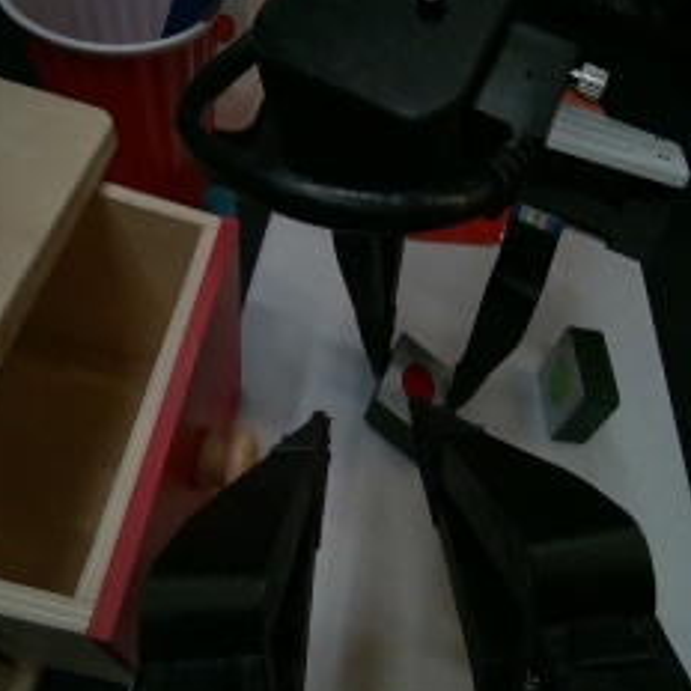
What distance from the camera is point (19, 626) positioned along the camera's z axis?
0.116m

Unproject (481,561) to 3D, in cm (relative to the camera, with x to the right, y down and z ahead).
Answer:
(3.3, 4.0, 11.1)

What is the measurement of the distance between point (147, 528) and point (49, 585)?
3.84 inches

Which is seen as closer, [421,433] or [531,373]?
[421,433]

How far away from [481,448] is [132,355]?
186 mm

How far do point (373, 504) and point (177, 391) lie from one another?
0.121 metres

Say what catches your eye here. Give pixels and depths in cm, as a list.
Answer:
- white cutting board [293, 329]: 27.1 cm
- dark green block [582, 388]: 23.2 cm

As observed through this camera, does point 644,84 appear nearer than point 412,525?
No

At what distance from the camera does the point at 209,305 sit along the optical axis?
15.7 cm

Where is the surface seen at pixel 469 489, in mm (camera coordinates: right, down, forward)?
(26, 23, 95)

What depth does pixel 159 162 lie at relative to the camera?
0.234 m

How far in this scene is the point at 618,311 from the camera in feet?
1.037

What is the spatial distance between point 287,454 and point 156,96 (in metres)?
0.161

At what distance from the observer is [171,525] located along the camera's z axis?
146 mm

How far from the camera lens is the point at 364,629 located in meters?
0.204

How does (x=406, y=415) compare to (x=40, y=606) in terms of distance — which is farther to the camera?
(x=406, y=415)

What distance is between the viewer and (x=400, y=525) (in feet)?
0.748

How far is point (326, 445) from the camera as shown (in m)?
0.140
